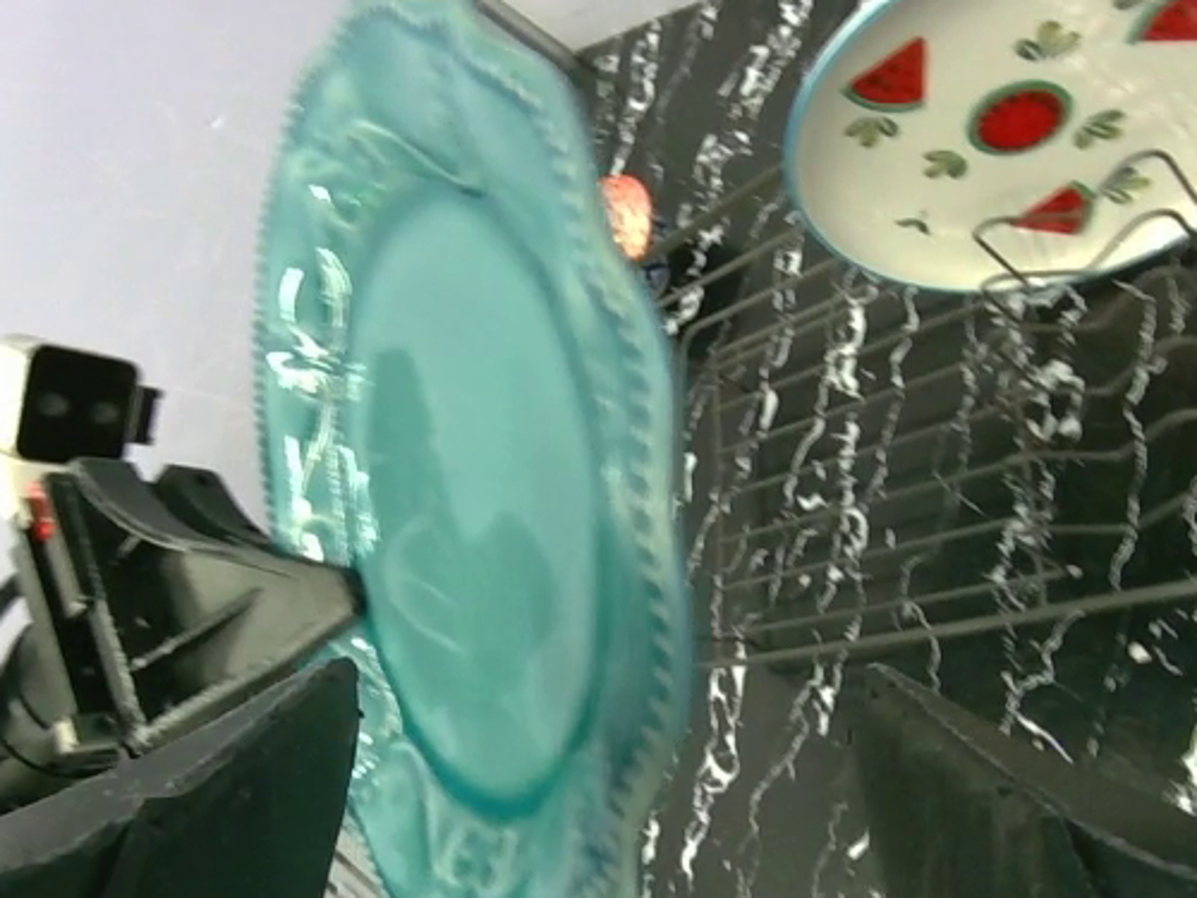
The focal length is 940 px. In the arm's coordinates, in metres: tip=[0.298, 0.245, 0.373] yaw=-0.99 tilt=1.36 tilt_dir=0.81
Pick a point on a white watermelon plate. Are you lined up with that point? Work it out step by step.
White watermelon plate: at (1052, 118)
Where the gripper would land, going straight down: (594, 680)
Gap right in the image ≈ 0.024 m
Gap up in the image ≈ 0.279 m
Image right, in the arm's axes = (cos(yaw), sin(yaw)) = (cos(-0.99), sin(-0.99)) = (0.549, -0.836)
Image up, in the arm's axes = (-sin(yaw), cos(yaw)) = (0.836, 0.549)
Move = gap right × image right + gap up × image up = 0.024 × (0.549, -0.836) + 0.279 × (0.836, 0.549) = (0.246, 0.133) m
Goal = tip + move = (0.298, 0.245) + (0.246, 0.133) = (0.544, 0.378) m
Length of the move = √(0.246² + 0.133²) = 0.280 m
Lined up (within 0.02 m)? 0.280 ≥ 0.02, so no
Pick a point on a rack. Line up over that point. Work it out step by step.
Rack: at (1028, 489)
Where the gripper would land, going straight down: (594, 680)
Gap right in the image ≈ -0.057 m (as if seen from straight overhead; perspective puts the point's pixel right of the landing spot)
Gap up in the image ≈ 0.172 m
Image right, in the arm's axes = (cos(yaw), sin(yaw)) = (cos(-0.99), sin(-0.99)) = (0.549, -0.836)
Image up, in the arm's axes = (-sin(yaw), cos(yaw)) = (0.836, 0.549)
Move = gap right × image right + gap up × image up = -0.057 × (0.549, -0.836) + 0.172 × (0.836, 0.549) = (0.112, 0.142) m
Goal = tip + move = (0.298, 0.245) + (0.112, 0.142) = (0.410, 0.387) m
Length of the move = √(0.112² + 0.142²) = 0.181 m
Lined up before moving (within 0.02 m)? 0.181 ≥ 0.02, so no
